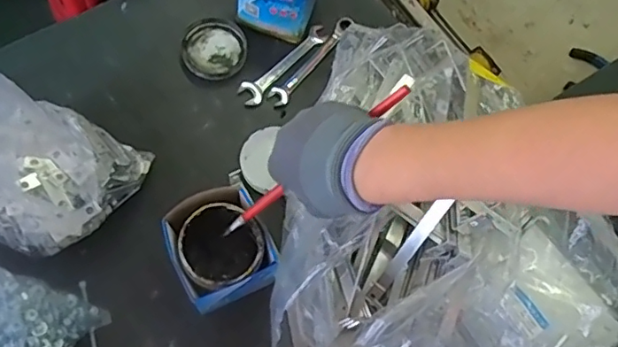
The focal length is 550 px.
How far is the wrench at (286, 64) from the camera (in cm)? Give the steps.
Edge pixels: (238, 93), (323, 26)
True size across the view ≈ 15.1 cm
Size in pixels = √((323 - 238)² + (93 - 26)²) = 108 px
Depth = focal length × true size / size in pixels = 550 × 15.1 / 108 = 76.9 cm
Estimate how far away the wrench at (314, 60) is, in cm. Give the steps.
Edge pixels: (353, 20), (277, 97)
True size across the view ≈ 14.9 cm
Size in pixels = √((353 - 277)² + (97 - 20)²) = 108 px
Depth = focal length × true size / size in pixels = 550 × 14.9 / 108 = 75.9 cm
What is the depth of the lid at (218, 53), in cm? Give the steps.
Edge pixels: (181, 49), (247, 49)
True size across the view ≈ 9.1 cm
Size in pixels = 247 - 181 = 66 px
Depth = focal length × true size / size in pixels = 550 × 9.1 / 66 = 75.8 cm
